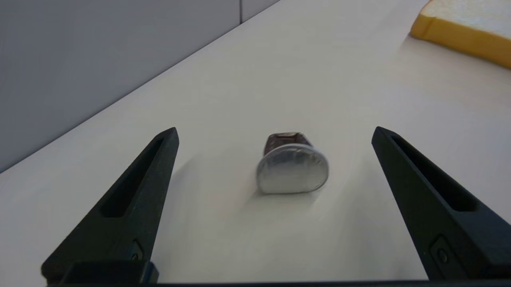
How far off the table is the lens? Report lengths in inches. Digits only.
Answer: 5.2
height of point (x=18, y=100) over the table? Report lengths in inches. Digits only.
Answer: 1.4
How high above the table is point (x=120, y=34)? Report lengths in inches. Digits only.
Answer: 1.7
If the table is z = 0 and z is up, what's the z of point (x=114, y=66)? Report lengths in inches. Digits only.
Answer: 1.0
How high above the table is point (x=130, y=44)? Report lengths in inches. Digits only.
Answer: 1.3
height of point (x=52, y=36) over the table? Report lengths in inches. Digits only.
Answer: 2.2
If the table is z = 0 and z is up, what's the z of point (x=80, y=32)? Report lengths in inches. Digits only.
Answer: 2.1
